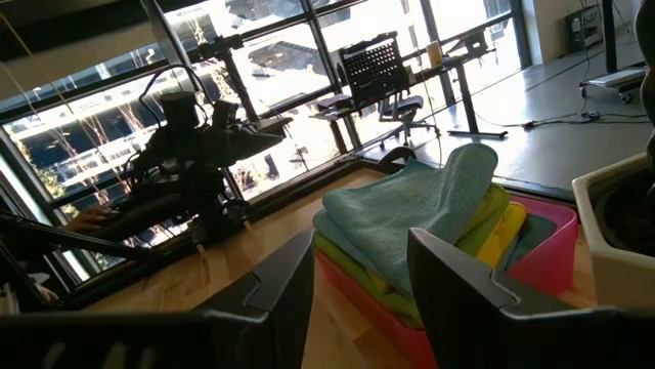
I need to line up with the cloth seen at (506,231). How far sideways? No need to be exact.
Right: 15 cm.
Is the blue towel seen at (426,198) sitting left or right of the fingertips?
Right.
What's the approach distance from the fingertips to the blue towel seen at (426,198)? No need to be exact.
Around 23 cm.
Tell me the along-axis distance from the gripper's tips to the cloth seen at (506,231). No need to be exact.
Around 18 cm.
